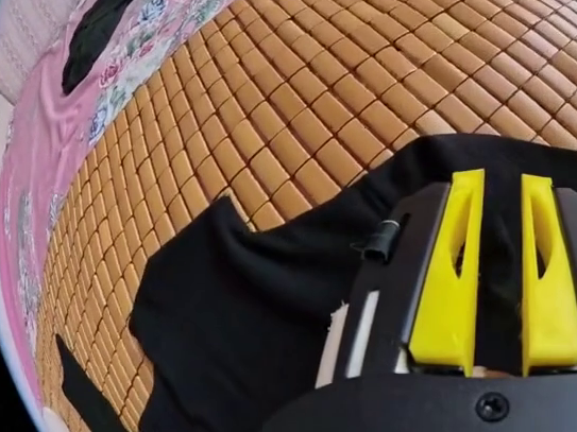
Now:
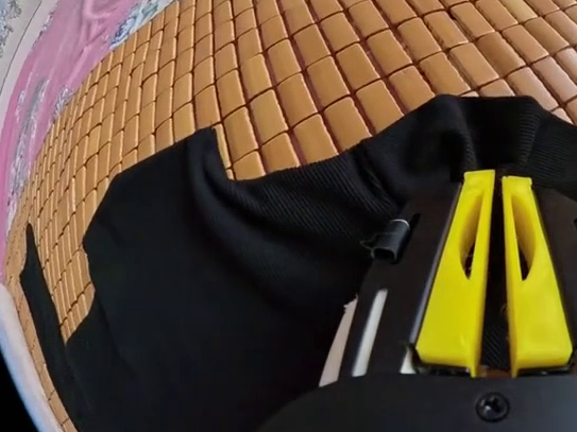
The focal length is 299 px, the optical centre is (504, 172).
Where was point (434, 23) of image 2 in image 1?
[385, 59]
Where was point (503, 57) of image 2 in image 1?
[448, 75]
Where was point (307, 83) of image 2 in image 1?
[294, 135]
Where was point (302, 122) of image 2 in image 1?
[300, 169]
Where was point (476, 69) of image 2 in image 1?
[429, 91]
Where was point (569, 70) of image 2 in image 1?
[504, 72]
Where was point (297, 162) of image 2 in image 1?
[309, 205]
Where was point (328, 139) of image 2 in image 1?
[329, 179]
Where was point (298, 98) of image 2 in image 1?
[290, 149]
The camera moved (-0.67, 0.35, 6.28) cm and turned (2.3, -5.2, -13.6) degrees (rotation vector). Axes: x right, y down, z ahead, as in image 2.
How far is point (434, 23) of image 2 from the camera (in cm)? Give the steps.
Match in image 1: (385, 59)
Lens distortion: too large to triangulate
Estimated depth ≈ 26.7 cm
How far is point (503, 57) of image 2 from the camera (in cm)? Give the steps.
Match in image 1: (448, 75)
Lens distortion: small
With the camera's turn undone = (448, 75) rotated by (-2.3, 5.2, 13.6) degrees = (498, 82)
Disparity in y = 82 - 57 = 25 px
Pixels from centre = 82 - 172 = -90 px
Depth = (focal length · move down - pixels from centre · move ahead) / disparity = (299 · 0.35 - (-90) · 6.28) / 25 = (104.65 - (-565.2)) / 25 = 669.85 / 25 = 26.8 cm
